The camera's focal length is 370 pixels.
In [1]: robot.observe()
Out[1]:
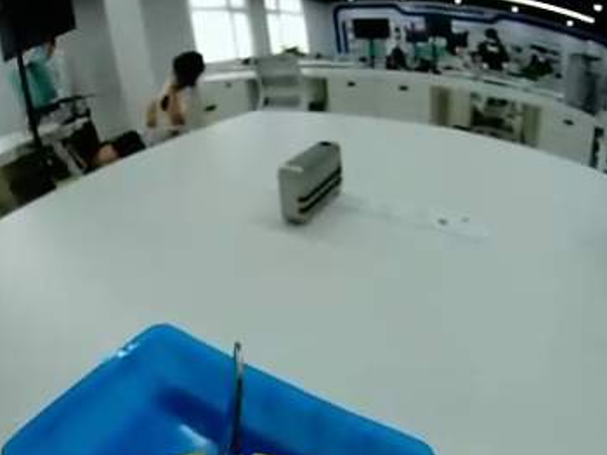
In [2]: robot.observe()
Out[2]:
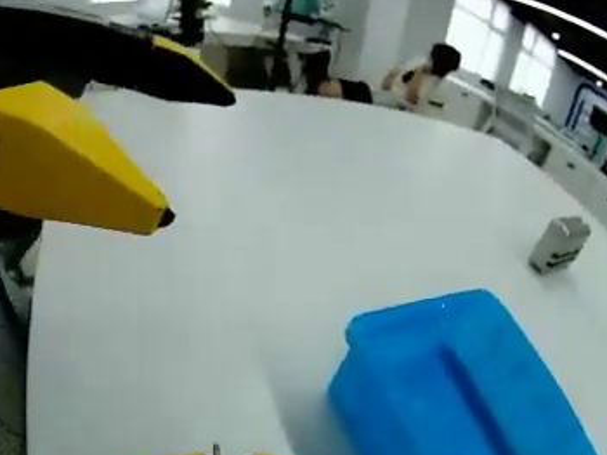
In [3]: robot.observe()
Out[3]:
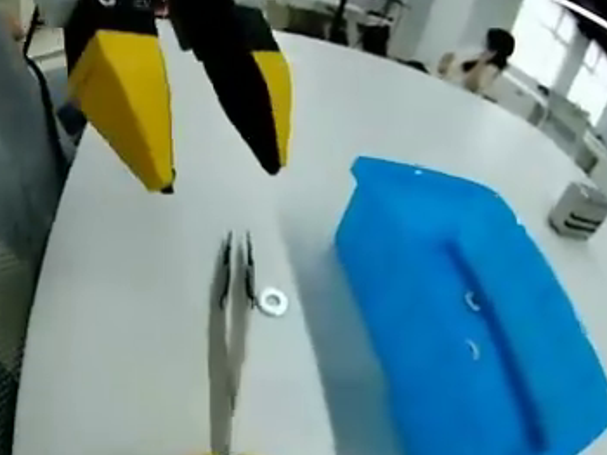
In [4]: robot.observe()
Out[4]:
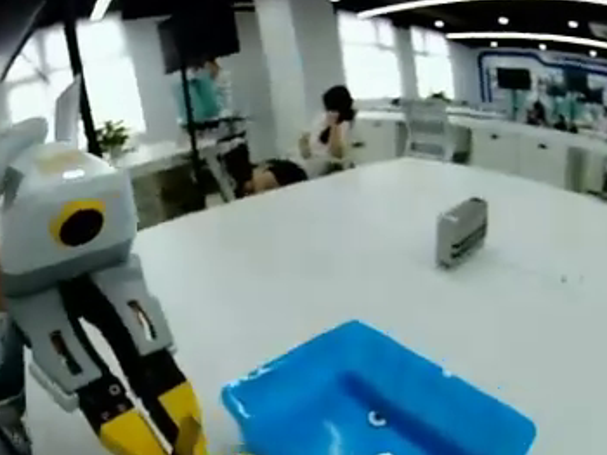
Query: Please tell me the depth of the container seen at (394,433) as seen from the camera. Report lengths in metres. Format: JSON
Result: {"value_m": 0.224}
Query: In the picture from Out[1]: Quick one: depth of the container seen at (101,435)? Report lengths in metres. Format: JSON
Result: {"value_m": 0.156}
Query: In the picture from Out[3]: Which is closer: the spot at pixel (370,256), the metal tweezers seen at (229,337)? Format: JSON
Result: {"value": "metal tweezers seen at (229,337)"}
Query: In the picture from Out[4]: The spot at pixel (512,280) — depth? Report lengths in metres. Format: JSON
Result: {"value_m": 0.416}
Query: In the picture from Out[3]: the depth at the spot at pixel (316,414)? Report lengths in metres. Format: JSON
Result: {"value_m": 0.135}
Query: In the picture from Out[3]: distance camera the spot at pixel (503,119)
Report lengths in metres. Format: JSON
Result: {"value_m": 0.776}
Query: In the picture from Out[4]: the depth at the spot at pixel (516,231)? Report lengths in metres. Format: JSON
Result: {"value_m": 0.564}
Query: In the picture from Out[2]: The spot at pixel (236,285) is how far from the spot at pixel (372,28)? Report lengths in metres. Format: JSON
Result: {"value_m": 4.197}
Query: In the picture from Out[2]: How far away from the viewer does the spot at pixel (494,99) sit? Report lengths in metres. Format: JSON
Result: {"value_m": 2.556}
